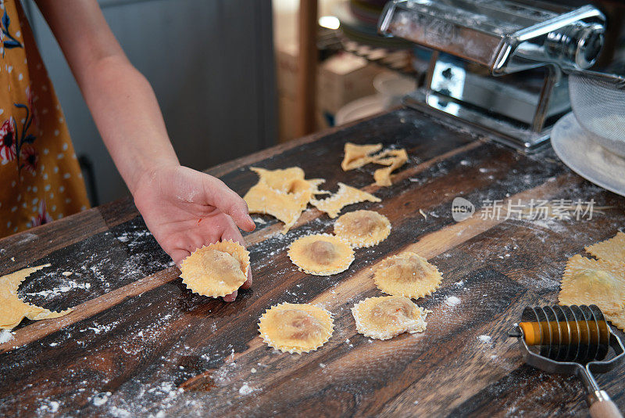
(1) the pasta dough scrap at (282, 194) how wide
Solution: 8.8 cm.
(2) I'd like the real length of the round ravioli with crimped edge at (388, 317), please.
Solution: 6.0 cm.
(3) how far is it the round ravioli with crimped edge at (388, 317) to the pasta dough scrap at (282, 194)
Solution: 20.9 cm.
